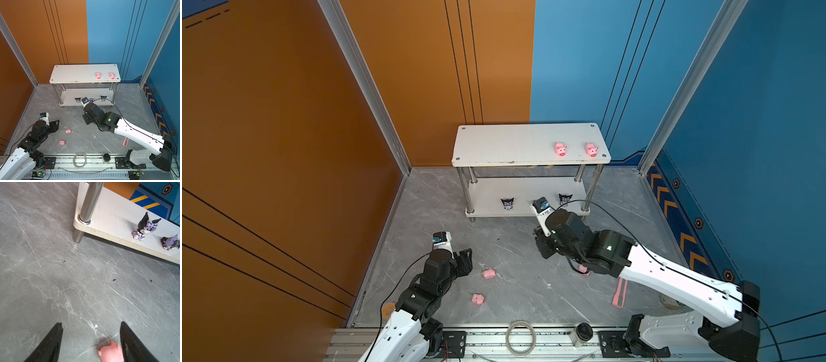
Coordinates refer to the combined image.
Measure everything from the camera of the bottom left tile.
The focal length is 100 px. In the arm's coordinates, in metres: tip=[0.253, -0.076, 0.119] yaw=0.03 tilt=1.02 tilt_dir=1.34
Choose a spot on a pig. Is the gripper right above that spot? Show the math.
Pig: pixel (111, 353)
Where the gripper would land: (66, 329)
Gap right in the image: about 0.073 m
Gap up in the image: about -0.032 m
Image right, in the arm's axes = (cos(yaw), sin(yaw)) = (cos(0.03), sin(0.03)) = (1.000, 0.030)
Image up, in the arm's axes = (-sin(yaw), cos(yaw)) = (-0.030, 1.000)
Move = gap right * image right + gap up * image up = 0.073 * (1.000, 0.030) + (-0.032) * (-0.030, 1.000) = (0.074, -0.030) m
Goal = tip + move = (0.253, -0.076) + (0.074, -0.030) = (0.327, -0.106) m
Length of the move = sqrt(0.074^2 + (-0.030)^2) = 0.080 m
Lined up (within 0.02 m)? 0.080 >= 0.02, so no
